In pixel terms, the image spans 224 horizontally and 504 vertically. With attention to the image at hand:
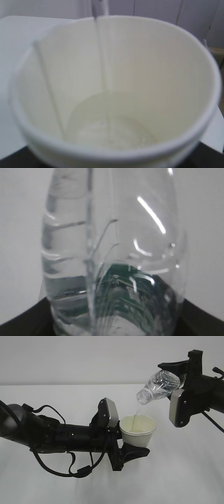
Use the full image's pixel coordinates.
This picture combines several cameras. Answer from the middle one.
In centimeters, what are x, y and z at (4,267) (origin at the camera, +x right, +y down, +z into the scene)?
(-20.2, 4.0, 32.2)

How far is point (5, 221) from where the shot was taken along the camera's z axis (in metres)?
0.32

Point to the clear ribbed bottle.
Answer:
(115, 238)

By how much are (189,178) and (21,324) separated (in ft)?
1.19

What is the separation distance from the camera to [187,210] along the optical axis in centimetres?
33.7

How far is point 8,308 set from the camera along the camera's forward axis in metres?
0.34

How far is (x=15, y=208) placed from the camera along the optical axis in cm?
34.3

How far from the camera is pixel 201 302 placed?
0.33 meters

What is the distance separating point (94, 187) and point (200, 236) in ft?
0.75

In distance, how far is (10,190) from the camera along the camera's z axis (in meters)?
0.33

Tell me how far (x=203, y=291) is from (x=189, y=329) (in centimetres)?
31.0

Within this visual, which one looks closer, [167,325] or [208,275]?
[167,325]

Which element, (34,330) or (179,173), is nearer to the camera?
(34,330)

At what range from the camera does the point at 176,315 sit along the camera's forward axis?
75 mm

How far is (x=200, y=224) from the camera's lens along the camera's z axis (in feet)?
1.08

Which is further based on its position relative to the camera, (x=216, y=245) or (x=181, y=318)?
(x=216, y=245)

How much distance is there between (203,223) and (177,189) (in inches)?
3.25

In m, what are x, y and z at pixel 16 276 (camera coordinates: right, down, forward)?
(-0.200, 0.065, 0.358)
